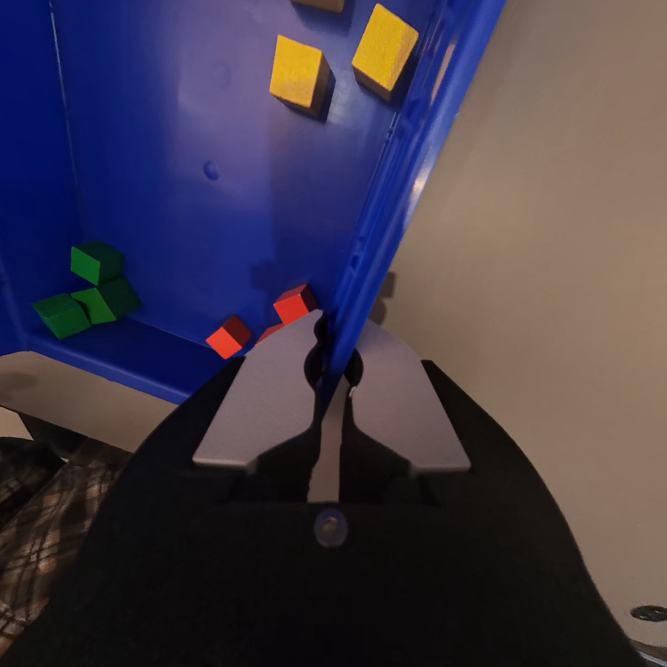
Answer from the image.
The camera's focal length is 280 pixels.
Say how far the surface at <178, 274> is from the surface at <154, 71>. 0.112 m
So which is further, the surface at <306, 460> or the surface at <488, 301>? the surface at <488, 301>
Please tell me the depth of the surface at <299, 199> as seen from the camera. 0.164 m
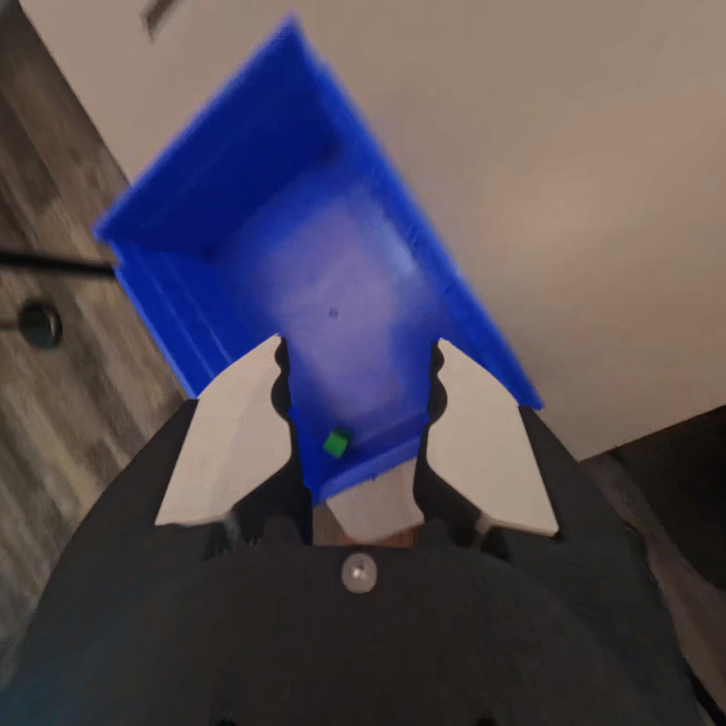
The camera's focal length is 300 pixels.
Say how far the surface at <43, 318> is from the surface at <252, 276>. 1.719 m
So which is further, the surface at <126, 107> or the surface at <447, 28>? the surface at <126, 107>
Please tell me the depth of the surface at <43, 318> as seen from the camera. 1.390 m
